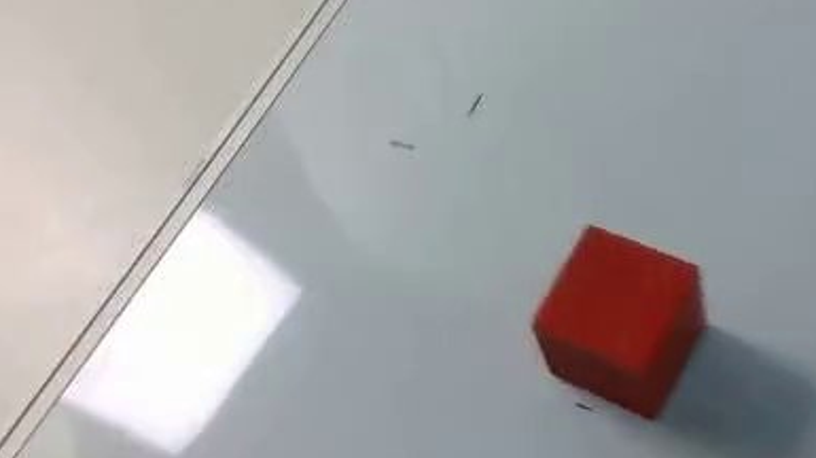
**Question:** Can the hand, opened 1.1 inches, get around the red cube? Answer in JSON.
**Answer:** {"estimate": false}

